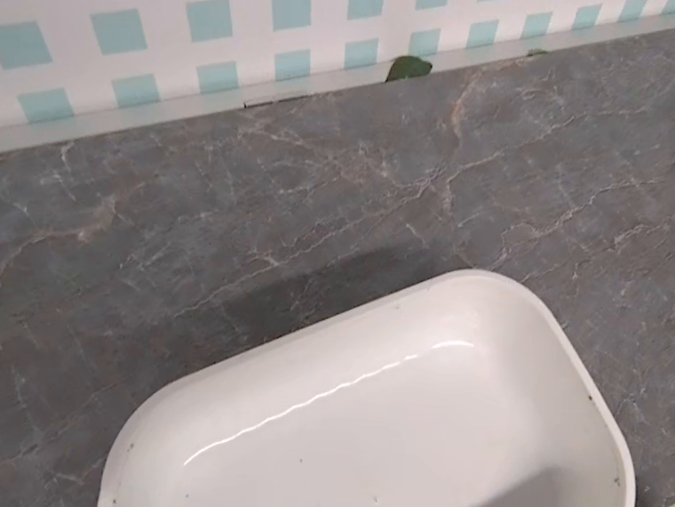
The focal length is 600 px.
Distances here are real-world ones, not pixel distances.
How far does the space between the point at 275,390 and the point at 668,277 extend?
0.30 m

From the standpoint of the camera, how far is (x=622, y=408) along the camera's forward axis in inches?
14.48

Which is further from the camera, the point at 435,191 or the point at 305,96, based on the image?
the point at 305,96

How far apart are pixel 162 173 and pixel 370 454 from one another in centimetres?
22.8

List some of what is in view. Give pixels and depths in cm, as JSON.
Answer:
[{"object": "tub", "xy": [348, 462], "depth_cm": 33.8}]

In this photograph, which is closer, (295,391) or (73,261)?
(295,391)

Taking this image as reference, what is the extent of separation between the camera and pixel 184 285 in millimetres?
391

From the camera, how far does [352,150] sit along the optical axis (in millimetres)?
458

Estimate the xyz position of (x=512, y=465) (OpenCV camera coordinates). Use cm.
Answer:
(10.7, 12.1, 34.1)

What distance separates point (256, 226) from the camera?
1.370 ft

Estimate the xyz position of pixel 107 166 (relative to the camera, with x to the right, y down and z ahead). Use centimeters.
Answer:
(-14.9, -5.1, 43.2)

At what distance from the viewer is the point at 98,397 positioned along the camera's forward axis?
35.3cm

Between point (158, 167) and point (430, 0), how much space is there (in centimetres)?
25.5

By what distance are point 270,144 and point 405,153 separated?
0.328 ft

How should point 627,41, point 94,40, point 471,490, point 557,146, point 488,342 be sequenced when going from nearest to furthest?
1. point 471,490
2. point 488,342
3. point 94,40
4. point 557,146
5. point 627,41

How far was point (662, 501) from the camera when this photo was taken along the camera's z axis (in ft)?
1.11

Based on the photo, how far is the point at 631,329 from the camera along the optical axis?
1.309 ft

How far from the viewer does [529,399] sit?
35.2 centimetres
